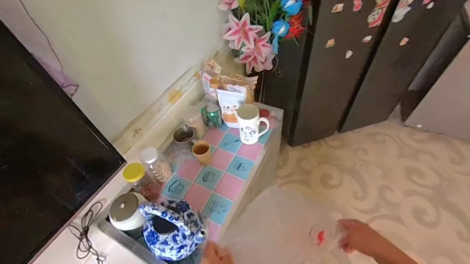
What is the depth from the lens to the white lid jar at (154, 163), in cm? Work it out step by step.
Opposite edges: (142, 150), (169, 178)
True span across the line of sight ≈ 15.5 cm
Span in the image = sqrt((169 - 142)^2 + (178 - 150)^2) = 39 px
Focal length ≈ 210 px
Distance = focal length * true span / span in the image = 210 * 15.5 / 39 = 83.5 cm
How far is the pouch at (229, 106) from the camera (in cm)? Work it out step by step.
Opposite edges: (231, 91), (231, 127)
True span across the line of sight ≈ 17.4 cm
Span in the image = 127 - 91 = 36 px
Distance = focal length * true span / span in the image = 210 * 17.4 / 36 = 101.5 cm
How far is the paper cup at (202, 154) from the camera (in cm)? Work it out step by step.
Opposite edges: (202, 140), (202, 164)
True span across the line of sight ≈ 10.3 cm
Span in the image = 164 - 140 = 24 px
Distance = focal length * true span / span in the image = 210 * 10.3 / 24 = 90.1 cm
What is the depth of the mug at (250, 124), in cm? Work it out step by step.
Opposite edges: (249, 103), (249, 144)
True span across the line of sight ≈ 18.0 cm
Span in the image = 144 - 103 = 41 px
Distance = focal length * true span / span in the image = 210 * 18.0 / 41 = 92.2 cm
